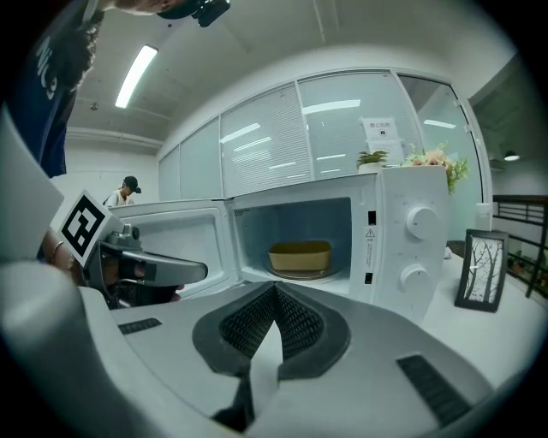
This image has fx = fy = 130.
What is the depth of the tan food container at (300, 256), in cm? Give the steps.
Actual span ≈ 15.3 cm
Edges: (269, 257), (330, 255)
Span in pixels = √((330 - 269)² + (257 - 255)²) = 61 px
Distance = focal length × actual span / span in pixels = 130 × 15.3 / 61 = 32.6 cm
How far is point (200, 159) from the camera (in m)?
1.665
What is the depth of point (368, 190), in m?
0.171
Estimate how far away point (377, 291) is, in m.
0.158
